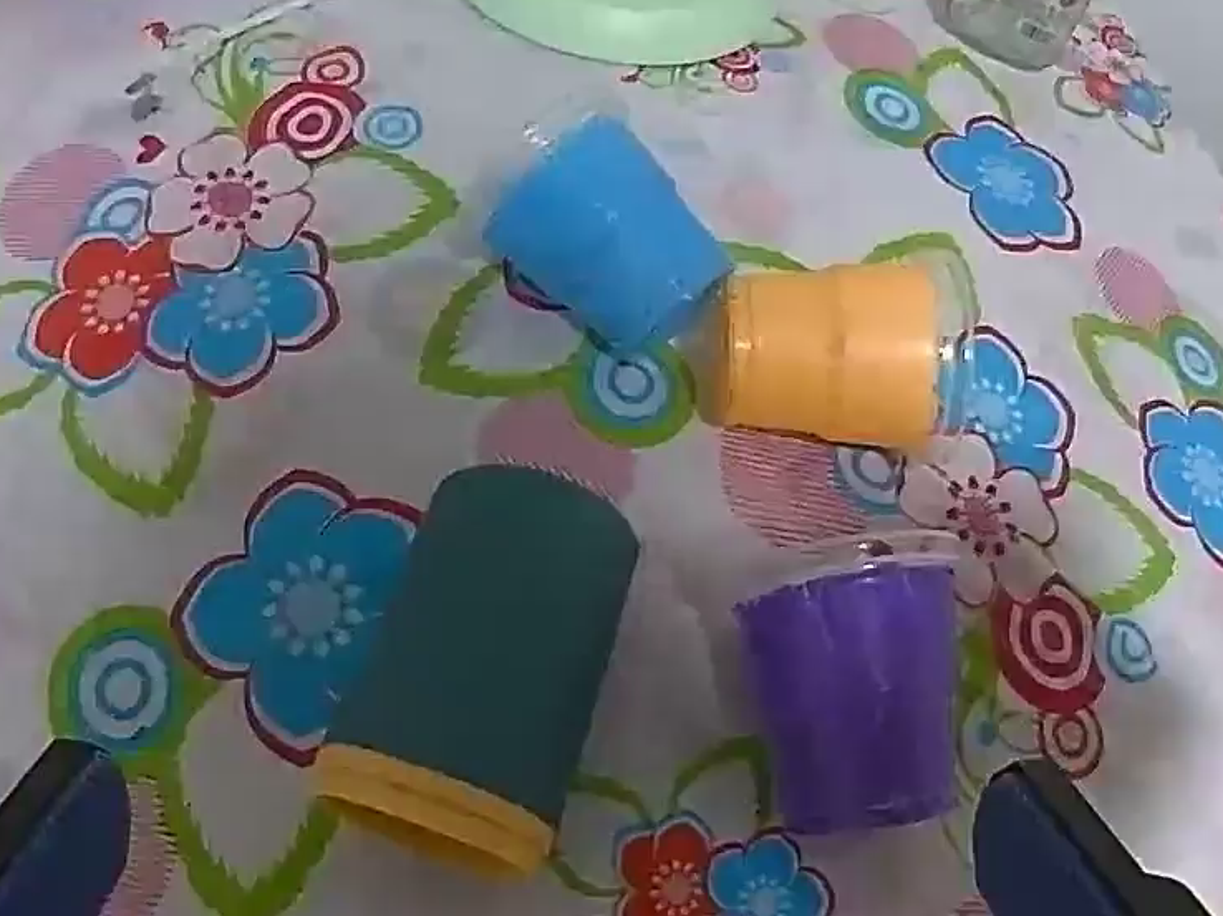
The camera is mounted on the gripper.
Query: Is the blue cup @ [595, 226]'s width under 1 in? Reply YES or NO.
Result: NO
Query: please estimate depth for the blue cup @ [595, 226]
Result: 13.4 in
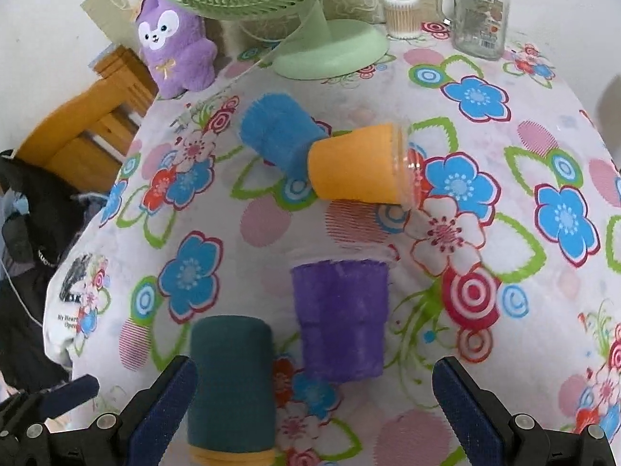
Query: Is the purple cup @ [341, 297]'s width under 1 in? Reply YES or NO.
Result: NO
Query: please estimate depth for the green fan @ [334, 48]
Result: 12.3 in
